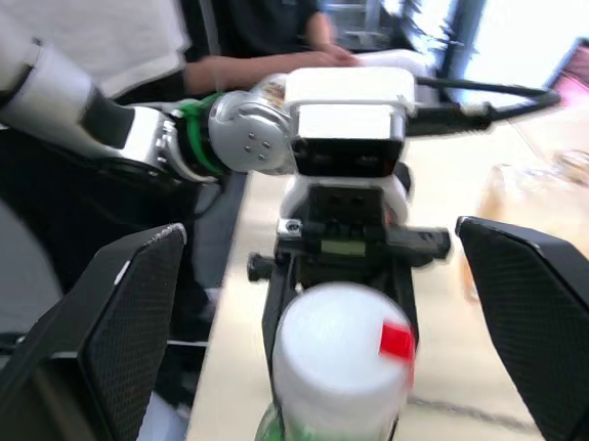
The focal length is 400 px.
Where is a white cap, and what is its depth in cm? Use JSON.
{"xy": [339, 384], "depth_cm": 9.8}
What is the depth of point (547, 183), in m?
0.30
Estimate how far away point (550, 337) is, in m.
0.07
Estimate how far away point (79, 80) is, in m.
0.29
